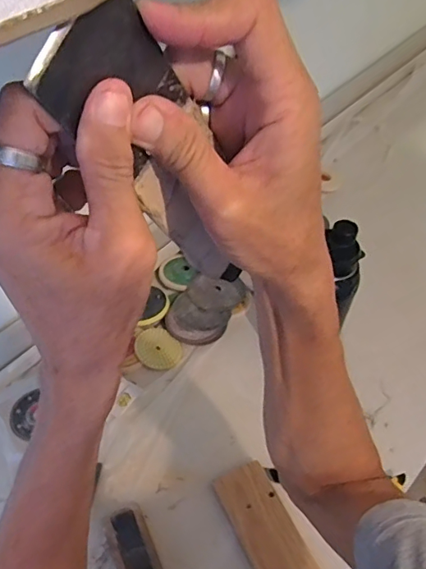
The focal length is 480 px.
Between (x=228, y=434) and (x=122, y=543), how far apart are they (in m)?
0.22

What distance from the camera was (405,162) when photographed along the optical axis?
1202mm

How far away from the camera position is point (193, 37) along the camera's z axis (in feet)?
0.64

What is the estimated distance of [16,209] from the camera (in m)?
0.17

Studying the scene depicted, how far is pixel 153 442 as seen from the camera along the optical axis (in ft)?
2.20

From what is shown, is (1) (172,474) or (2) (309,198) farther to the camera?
(1) (172,474)

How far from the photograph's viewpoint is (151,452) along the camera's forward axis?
662 millimetres

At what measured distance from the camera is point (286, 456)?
37.4 cm

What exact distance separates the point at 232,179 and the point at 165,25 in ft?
0.20

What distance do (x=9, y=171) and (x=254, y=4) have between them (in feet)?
0.35

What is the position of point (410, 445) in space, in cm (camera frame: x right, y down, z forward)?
(28.7, 23.8, 71.2)

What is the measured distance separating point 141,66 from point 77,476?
7.54 inches

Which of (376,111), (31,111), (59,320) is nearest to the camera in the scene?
(31,111)

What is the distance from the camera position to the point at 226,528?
0.61 m

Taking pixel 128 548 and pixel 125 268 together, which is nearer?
pixel 125 268

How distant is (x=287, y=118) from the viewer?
212mm

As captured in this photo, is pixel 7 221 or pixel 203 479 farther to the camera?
pixel 203 479

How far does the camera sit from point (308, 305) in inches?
10.35

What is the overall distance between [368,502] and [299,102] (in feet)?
0.94

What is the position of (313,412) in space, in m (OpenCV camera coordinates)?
(0.069, 0.090, 0.334)

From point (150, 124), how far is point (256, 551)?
560 millimetres

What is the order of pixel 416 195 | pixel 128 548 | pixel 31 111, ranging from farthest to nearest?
pixel 416 195 → pixel 128 548 → pixel 31 111

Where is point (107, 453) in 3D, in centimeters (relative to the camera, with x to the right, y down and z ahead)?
(-15.3, 24.4, 65.3)
